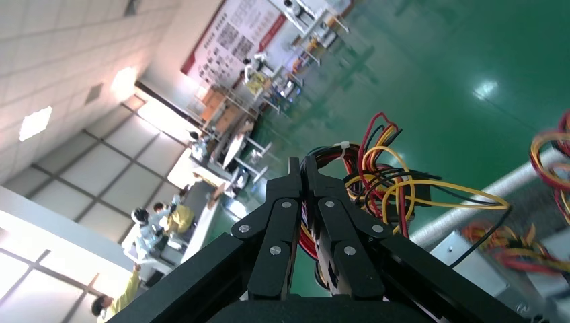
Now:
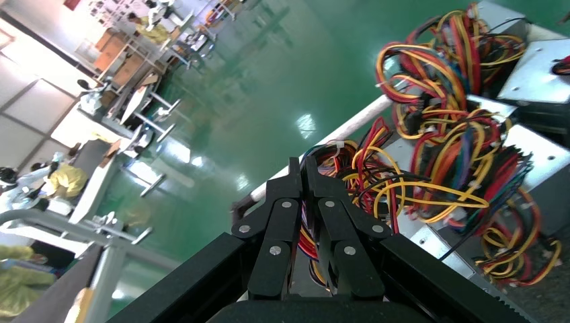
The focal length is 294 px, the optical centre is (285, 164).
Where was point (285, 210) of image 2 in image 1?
on the gripper
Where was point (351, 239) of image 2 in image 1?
on the gripper
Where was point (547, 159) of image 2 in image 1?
out of view
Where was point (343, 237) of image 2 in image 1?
on the gripper
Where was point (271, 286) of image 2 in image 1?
on the gripper
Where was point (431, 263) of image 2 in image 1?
on the gripper
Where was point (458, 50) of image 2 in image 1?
out of view
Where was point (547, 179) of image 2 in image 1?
out of view
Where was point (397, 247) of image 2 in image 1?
on the gripper
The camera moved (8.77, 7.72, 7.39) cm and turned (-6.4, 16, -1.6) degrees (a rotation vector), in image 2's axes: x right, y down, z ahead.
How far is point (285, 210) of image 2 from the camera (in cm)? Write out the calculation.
Match in image 1: it moves with the camera, so can't triangulate
Estimated depth: about 11.9 cm
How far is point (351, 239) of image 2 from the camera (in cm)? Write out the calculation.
Match in image 1: it moves with the camera, so can't triangulate
Estimated depth: about 10.0 cm
